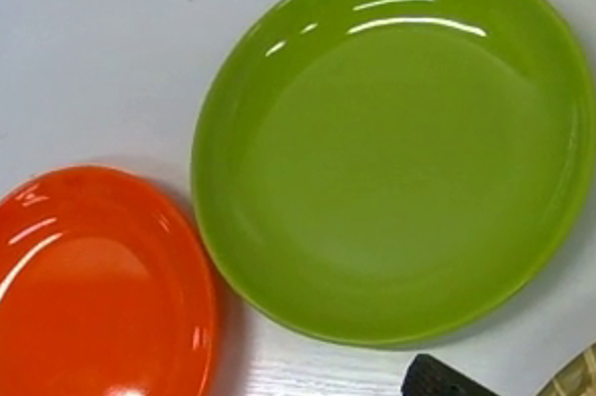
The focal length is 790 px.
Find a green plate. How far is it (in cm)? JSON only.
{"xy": [395, 143], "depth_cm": 29.9}
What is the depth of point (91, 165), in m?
0.372
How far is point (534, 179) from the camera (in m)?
0.271
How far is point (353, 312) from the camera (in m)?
0.291
